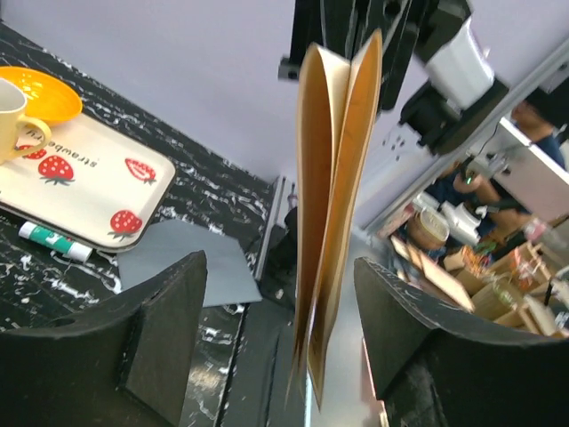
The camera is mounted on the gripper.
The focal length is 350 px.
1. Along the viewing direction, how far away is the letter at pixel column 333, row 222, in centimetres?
~10.3 cm
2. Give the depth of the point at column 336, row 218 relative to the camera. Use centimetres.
~10.2 cm
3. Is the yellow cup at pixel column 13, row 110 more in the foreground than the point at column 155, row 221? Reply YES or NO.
YES
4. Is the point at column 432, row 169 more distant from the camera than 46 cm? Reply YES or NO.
YES
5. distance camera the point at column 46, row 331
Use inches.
~2.5 in
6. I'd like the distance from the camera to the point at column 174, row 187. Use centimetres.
~65.8 cm
